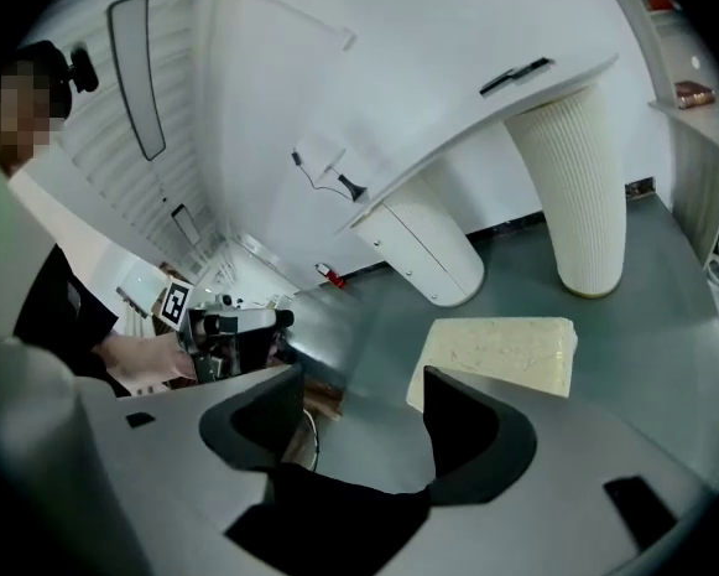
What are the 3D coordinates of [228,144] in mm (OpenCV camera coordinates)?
(-1204, -1282, 1223)

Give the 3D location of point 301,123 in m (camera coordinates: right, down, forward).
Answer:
(-0.370, -1.017, 0.897)

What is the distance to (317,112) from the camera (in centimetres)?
80.4

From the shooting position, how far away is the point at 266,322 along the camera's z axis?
0.631 ft

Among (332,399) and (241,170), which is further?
(241,170)

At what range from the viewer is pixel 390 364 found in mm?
962

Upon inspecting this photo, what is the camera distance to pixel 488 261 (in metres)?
0.85

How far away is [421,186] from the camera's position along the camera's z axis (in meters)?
0.63

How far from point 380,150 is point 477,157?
521 millimetres

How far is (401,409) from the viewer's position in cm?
75.1

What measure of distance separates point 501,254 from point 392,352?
0.78 metres

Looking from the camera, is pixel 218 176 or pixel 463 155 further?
pixel 218 176

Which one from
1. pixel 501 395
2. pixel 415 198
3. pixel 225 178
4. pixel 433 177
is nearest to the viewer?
pixel 501 395

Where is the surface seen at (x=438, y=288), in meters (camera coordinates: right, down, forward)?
(0.370, 0.002, 0.833)

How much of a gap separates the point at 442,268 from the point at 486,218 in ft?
1.50

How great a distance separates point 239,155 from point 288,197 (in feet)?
2.08

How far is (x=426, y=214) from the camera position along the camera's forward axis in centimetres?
66.7

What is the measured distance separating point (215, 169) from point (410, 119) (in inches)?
84.31

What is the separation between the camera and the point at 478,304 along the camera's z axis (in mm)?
775

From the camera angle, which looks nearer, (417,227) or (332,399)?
(417,227)

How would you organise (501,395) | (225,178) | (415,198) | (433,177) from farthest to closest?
(225,178)
(433,177)
(415,198)
(501,395)

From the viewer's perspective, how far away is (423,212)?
2.172 feet

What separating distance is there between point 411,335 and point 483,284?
1.490 ft
